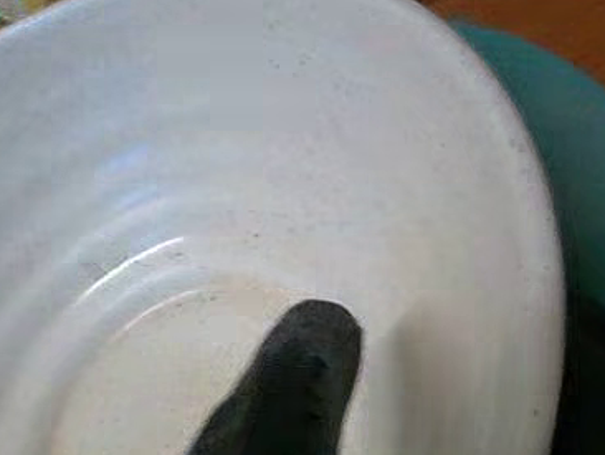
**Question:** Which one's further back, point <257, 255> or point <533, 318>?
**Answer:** point <257, 255>

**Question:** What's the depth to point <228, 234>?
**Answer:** around 0.161 meters

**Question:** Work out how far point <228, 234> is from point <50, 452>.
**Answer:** around 0.064 meters

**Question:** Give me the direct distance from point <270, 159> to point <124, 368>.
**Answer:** around 0.062 meters

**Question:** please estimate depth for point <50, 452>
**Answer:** around 0.155 meters

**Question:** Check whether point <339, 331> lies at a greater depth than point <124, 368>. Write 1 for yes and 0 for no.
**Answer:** 0

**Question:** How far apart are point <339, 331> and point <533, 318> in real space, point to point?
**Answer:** around 0.034 meters

